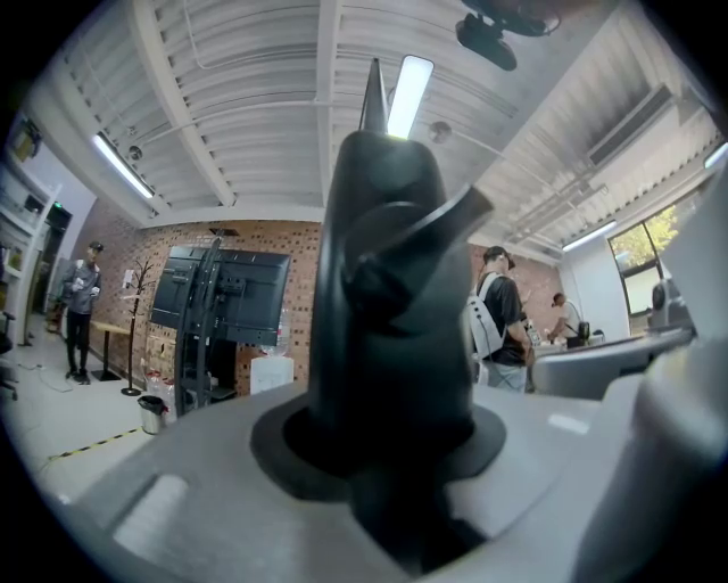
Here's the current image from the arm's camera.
* **direct distance the spot at (237, 337)–the spot at (491, 355) (m):** 1.4
* **the spot at (307, 186) depth value (m):** 1.7
* **dist the spot at (300, 205) to the spot at (265, 272) (m):** 1.2
* **farther of the spot at (312, 153) and the spot at (237, 337):** spot at (312, 153)
* **the spot at (491, 355) camera distance (m):** 0.8
